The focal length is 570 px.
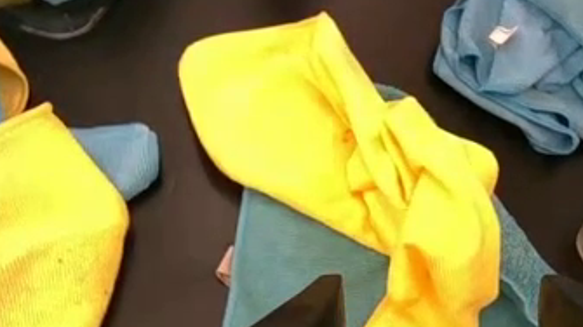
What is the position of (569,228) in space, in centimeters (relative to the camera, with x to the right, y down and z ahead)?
(20.9, 4.8, 39.3)

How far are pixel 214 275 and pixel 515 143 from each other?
254 millimetres

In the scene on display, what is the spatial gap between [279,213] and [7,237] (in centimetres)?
15.0

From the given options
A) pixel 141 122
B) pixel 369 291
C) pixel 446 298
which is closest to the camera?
pixel 446 298

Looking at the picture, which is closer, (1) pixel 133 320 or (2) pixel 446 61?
(1) pixel 133 320

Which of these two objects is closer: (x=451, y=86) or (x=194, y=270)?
(x=194, y=270)

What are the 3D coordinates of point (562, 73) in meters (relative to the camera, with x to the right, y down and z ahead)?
(0.220, -0.074, 0.436)

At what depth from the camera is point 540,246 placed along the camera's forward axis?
38.4cm

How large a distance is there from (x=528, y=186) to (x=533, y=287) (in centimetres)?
10.5

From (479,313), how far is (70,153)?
269 mm

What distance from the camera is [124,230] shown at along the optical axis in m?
0.355

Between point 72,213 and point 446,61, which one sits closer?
point 72,213

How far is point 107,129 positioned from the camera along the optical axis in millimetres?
396

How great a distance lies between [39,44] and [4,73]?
4.9cm

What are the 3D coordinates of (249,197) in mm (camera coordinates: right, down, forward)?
(-26, 23, 380)

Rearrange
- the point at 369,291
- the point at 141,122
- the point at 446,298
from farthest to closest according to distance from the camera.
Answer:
the point at 141,122
the point at 369,291
the point at 446,298

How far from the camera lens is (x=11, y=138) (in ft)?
1.163

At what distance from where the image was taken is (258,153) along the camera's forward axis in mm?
382

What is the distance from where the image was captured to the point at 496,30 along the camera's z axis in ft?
1.440

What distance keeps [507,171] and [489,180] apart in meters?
0.101

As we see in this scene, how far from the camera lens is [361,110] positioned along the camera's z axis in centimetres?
36.5

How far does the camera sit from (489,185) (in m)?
0.329

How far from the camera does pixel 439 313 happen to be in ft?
1.008
